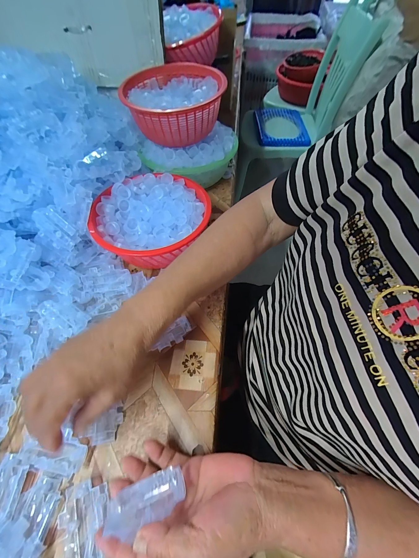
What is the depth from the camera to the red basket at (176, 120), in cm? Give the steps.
Edge pixels: (117, 90), (226, 90)
Physical size parallel to the image plane: about 20.1 cm
Size in the image = 226 - 117 = 109 px
Focal length: about 240 px
Distance = focal length * physical size / size in the image = 240 * 20.1 / 109 = 44.3 cm
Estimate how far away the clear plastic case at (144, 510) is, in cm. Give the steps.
Edge pixels: (102, 535), (182, 473)
Physical size parallel to the image plane: about 8.8 cm
Size in the image = sqrt((182 - 102)^2 + (535 - 473)^2) = 101 px
Distance = focal length * physical size / size in the image = 240 * 8.8 / 101 = 20.9 cm
